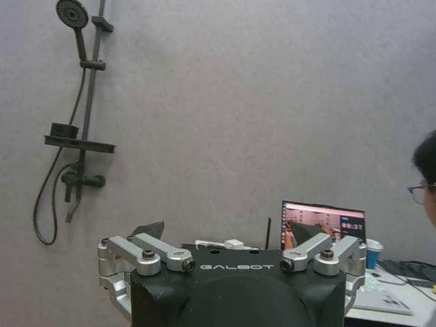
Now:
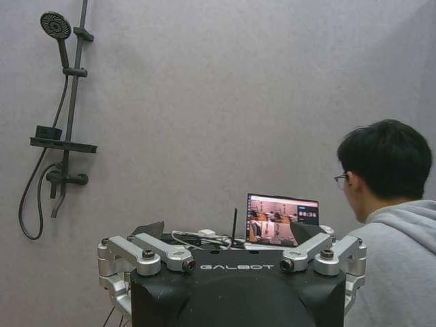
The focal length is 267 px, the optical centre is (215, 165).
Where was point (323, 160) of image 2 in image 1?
[367, 163]
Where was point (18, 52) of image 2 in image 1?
[34, 44]
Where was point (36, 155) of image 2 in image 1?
[51, 155]
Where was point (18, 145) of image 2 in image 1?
[33, 144]
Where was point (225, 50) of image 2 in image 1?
[256, 38]
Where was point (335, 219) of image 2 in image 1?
[382, 231]
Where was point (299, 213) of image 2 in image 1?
[342, 225]
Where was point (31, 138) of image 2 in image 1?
[46, 137]
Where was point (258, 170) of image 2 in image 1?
[292, 174]
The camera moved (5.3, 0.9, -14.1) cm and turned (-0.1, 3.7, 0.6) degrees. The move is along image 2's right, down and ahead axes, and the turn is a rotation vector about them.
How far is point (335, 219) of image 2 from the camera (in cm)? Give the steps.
In image 1: (382, 231)
Lens distortion: small
Without the rotation = (382, 231) rotated by (0.1, -3.7, -0.6) degrees = (359, 226)
Parallax in x = 359 - 335 = 24 px
Pixels from centre = 359 - 215 = 144 px
Depth = (focal length × move right - pixels from centre × move ahead) / parallax = (267 × 5.3 - 144 × (-14.1)) / 24 = (1415.1 - (-2030.4)) / 24 = 3445.5 / 24 = 143.6 cm
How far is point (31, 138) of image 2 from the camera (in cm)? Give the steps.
In image 1: (46, 137)
Lens distortion: small
Without the rotation = (46, 137) rotated by (0.1, -3.7, -0.6) degrees = (20, 137)
Parallax in x = 20 - 31 = -11 px
Pixels from centre = 20 - 215 = -195 px
Depth = (focal length × move right - pixels from centre × move ahead) / parallax = (267 × 5.3 - (-195) × (-14.1)) / (-11) = (1415.1 - 2749.5) / (-11) = -1334.4 / (-11) = 121.3 cm
